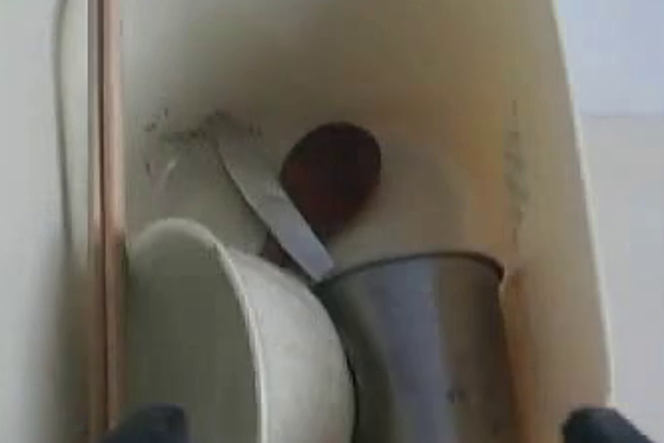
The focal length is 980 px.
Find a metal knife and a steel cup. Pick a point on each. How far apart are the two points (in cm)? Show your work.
Metal knife: pixel (270, 214), depth ≈ 42.2 cm
Steel cup: pixel (431, 372), depth ≈ 31.9 cm
Difference across the image ≈ 8.1 cm
Depth difference = 42.2 - 31.9 = 10.3 cm
Total distance = sqrt(difference across the image^2 + depth difference^2) = sqrt(8.1^2 + 10.3^2) = 13.1 cm
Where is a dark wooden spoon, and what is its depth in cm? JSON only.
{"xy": [332, 174], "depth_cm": 41.2}
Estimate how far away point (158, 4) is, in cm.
38.3
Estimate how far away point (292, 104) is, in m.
0.44
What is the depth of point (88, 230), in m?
0.37
